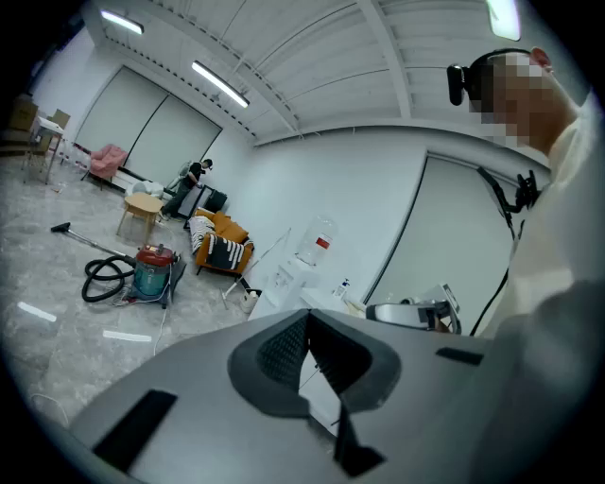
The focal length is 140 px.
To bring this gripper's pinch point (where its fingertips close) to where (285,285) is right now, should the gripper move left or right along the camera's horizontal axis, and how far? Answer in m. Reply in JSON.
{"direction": "left", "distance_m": 0.170}

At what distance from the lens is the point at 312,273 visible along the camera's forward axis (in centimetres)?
121.3

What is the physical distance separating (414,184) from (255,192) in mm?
2528

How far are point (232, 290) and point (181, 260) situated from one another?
34.88 inches

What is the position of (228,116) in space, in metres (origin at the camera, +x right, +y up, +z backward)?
(-1.995, 3.269, -2.747)

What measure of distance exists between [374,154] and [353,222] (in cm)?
88.2

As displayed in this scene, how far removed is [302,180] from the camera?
1934 mm

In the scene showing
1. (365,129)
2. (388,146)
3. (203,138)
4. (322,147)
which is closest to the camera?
(388,146)

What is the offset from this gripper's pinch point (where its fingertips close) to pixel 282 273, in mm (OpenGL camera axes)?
(-210, -222, -1122)

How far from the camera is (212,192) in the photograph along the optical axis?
280.2 centimetres

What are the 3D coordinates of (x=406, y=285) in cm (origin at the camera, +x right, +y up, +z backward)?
(84.5, -35.9, -103.5)

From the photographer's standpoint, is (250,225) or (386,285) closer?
(386,285)

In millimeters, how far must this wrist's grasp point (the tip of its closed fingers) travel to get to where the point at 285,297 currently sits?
1093

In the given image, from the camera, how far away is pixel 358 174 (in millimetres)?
1437

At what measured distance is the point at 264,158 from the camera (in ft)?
9.69

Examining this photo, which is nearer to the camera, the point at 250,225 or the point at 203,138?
the point at 250,225

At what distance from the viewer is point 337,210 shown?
1453 mm

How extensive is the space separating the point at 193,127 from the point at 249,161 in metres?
1.75

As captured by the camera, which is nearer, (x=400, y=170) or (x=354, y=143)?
(x=400, y=170)

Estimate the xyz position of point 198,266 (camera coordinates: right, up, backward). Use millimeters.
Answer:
(-1500, -334, -1727)

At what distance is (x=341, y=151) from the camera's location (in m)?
1.68

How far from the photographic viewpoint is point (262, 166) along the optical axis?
283.1 cm

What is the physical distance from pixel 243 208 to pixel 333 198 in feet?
6.39

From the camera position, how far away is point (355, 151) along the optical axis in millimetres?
1550

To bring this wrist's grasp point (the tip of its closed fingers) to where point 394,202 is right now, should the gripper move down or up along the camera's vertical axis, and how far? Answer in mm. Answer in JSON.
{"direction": "up", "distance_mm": 408}

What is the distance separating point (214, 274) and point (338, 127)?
9.099ft

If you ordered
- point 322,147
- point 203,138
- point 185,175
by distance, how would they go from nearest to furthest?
point 322,147
point 185,175
point 203,138
